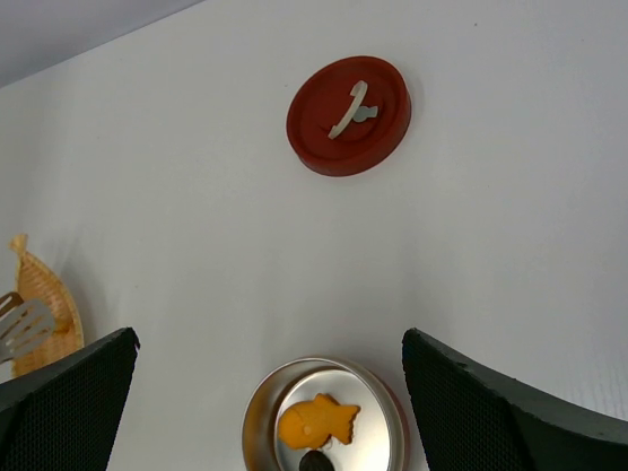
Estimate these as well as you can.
Q: Along the gripper's forward direction, how far do the fingertips have left to the orange fish? (Unit: centimetres) Digits only.
A: 4.7
Q: Tell me which way, left or right, the TCP should go for the orange fish.
A: right
